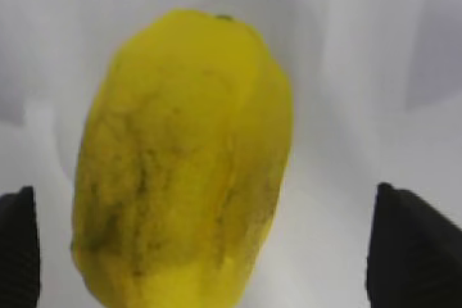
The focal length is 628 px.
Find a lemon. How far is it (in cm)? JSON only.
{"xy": [181, 168], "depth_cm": 11.4}
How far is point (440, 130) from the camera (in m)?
0.153
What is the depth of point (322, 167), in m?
0.156
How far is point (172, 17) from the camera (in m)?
0.130
